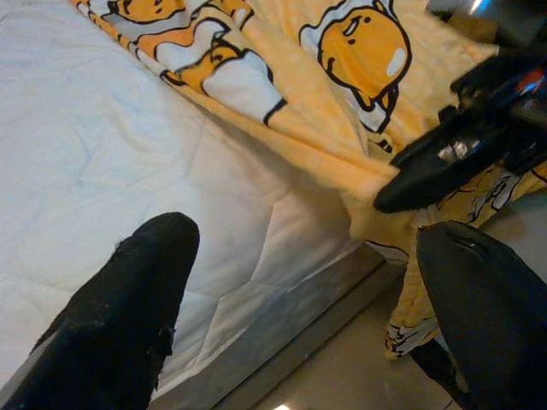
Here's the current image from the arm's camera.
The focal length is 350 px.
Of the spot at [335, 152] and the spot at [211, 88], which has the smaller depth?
The spot at [335, 152]
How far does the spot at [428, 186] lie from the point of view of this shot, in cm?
About 19.2 cm
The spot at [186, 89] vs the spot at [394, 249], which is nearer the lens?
The spot at [394, 249]
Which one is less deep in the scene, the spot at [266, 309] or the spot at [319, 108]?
The spot at [319, 108]
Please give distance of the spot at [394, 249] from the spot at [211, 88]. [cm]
About 21.7 cm
